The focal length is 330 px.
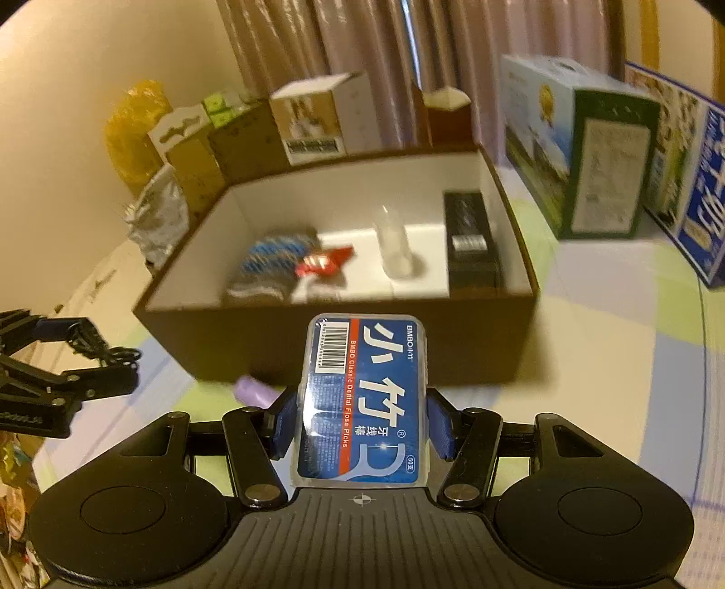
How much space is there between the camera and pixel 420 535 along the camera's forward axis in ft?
0.154

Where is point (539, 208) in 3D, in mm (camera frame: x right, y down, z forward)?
(254, -150, 421)

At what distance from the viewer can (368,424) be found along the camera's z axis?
0.383 feet

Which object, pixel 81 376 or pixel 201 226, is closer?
pixel 81 376

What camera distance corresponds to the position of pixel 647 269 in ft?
1.019

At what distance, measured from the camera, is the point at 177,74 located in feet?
4.087

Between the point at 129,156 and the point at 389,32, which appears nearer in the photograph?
the point at 389,32

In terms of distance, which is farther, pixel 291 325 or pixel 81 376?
pixel 291 325

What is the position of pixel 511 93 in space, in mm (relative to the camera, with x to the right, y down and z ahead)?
(237, -350, 416)

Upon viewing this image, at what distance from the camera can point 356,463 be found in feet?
0.358

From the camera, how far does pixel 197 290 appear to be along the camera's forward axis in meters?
0.363

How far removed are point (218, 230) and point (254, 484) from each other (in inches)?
16.02

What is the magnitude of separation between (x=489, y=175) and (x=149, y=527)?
378 millimetres

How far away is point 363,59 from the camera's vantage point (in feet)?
3.866

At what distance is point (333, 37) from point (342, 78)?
103.7 cm

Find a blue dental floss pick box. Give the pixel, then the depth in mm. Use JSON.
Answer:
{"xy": [364, 399], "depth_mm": 122}

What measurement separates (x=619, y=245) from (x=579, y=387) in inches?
9.19

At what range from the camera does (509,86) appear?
1.356ft
